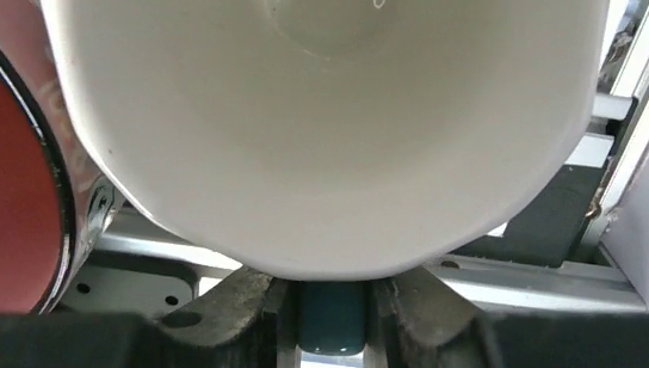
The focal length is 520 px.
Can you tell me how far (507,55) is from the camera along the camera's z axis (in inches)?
3.36

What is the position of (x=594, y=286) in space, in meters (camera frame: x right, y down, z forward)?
(0.138, 0.052, 0.261)

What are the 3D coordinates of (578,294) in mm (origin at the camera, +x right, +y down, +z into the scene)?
(126, 55, 256)

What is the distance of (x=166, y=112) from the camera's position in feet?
0.280

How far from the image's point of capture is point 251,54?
10.0 centimetres

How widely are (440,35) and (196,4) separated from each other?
45mm

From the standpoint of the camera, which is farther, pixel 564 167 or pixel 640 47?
pixel 564 167

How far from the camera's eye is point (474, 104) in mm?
90

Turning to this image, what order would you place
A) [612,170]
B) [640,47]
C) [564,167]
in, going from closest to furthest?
[640,47], [564,167], [612,170]

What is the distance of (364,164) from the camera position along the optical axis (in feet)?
0.309

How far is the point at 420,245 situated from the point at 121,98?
0.174ft

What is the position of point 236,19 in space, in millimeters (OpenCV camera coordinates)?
(-17, -32, 99)

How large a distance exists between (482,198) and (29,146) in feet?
0.239

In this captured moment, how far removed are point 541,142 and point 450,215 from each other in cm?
1.9

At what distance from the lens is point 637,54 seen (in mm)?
206

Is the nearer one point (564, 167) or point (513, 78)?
point (513, 78)

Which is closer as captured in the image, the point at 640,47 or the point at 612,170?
the point at 640,47

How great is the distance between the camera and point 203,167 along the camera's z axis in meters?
0.087

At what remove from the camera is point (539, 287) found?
0.841ft

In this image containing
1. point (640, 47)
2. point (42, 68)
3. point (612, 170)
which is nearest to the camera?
point (42, 68)

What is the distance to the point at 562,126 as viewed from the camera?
8.1cm

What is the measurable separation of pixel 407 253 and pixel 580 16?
0.045m
